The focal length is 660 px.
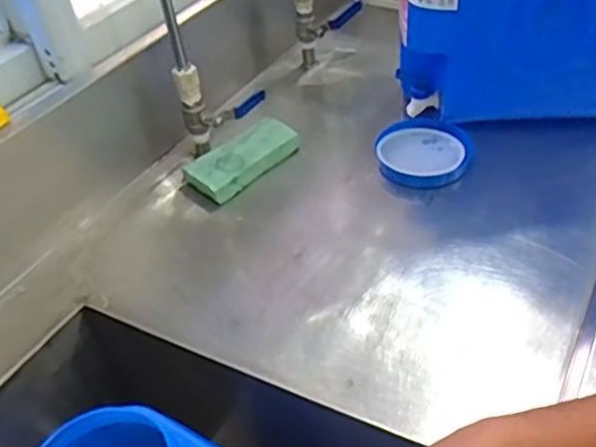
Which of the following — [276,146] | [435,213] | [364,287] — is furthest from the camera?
[276,146]

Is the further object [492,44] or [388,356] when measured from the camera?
[492,44]

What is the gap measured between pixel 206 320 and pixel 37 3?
1.263ft

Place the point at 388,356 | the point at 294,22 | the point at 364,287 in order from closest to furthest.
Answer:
1. the point at 388,356
2. the point at 364,287
3. the point at 294,22

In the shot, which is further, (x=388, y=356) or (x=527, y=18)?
(x=527, y=18)

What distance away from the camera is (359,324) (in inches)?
26.05

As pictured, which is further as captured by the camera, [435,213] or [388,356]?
[435,213]

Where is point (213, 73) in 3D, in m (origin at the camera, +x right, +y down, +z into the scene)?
(-0.123, -0.225, 1.026)

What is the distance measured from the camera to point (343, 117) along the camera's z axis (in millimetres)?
1064

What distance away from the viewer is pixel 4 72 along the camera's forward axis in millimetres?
800

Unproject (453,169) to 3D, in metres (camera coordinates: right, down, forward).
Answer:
(0.195, -0.068, 0.809)

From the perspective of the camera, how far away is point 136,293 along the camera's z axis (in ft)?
2.400

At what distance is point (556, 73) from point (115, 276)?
59.0 cm

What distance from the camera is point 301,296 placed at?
711 millimetres

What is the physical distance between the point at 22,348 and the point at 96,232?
6.09 inches

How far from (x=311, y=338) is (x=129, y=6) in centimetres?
47.2

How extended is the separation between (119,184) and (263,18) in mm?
357

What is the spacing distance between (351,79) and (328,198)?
384mm

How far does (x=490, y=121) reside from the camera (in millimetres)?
873

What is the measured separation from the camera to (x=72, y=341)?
72.7 centimetres

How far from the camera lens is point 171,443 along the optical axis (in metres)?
0.570

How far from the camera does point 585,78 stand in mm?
827

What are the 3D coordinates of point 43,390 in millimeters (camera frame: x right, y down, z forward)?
(-250, 167, 708)
